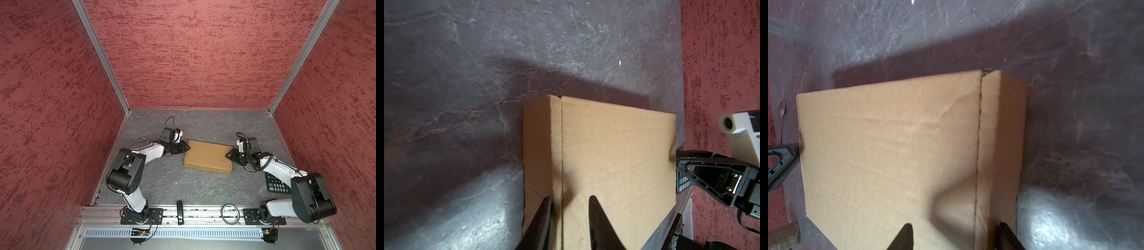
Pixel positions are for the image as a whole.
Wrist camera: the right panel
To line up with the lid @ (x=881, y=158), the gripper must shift left.
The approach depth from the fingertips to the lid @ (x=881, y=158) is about 0.05 m.
